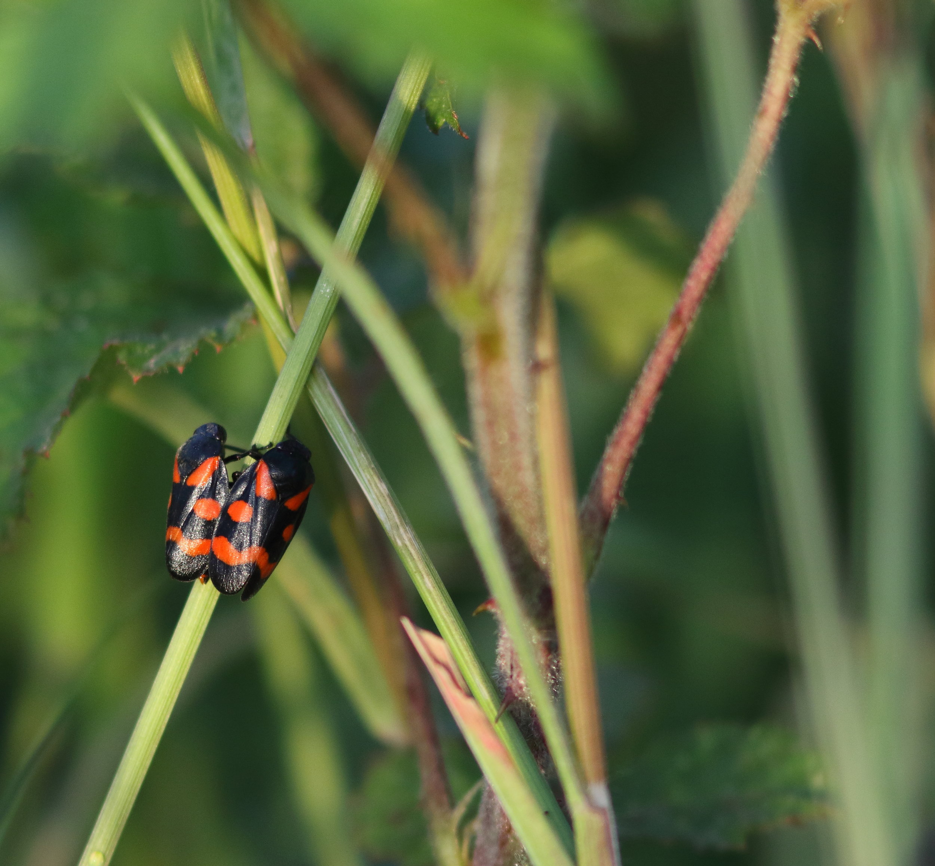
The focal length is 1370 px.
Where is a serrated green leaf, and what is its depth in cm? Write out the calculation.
Position in the image: (719, 786)
Opposite edges: (614, 799), (820, 773)
Size in pixels = sqrt((820 - 614)**2 + (799 - 773)**2) = 208 px
Physical size ~ 1.4 cm
Distance = focal length * physical size / size in pixels = 1370 * 1.4 / 208 = 9.2 cm
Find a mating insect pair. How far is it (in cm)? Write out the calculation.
Position in the image: (235, 510)
Opposite edges: (193, 579), (287, 439)
Size in pixels = sqrt((287 - 193)**2 + (579 - 439)**2) = 169 px
Physical size ~ 1.3 cm
Distance = focal length * physical size / size in pixels = 1370 * 1.3 / 169 = 10.5 cm
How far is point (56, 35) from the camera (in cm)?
5.6
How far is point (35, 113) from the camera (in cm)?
5.4
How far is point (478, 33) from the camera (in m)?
0.054
